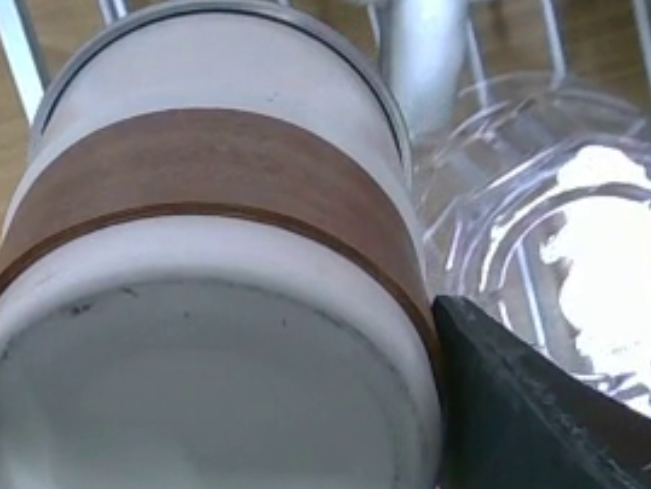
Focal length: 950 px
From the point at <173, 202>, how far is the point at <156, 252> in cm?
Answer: about 1.0 cm
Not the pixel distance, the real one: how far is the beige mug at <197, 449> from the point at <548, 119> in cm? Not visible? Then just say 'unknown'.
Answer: about 12.5 cm
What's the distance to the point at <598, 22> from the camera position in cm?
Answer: about 32.0 cm
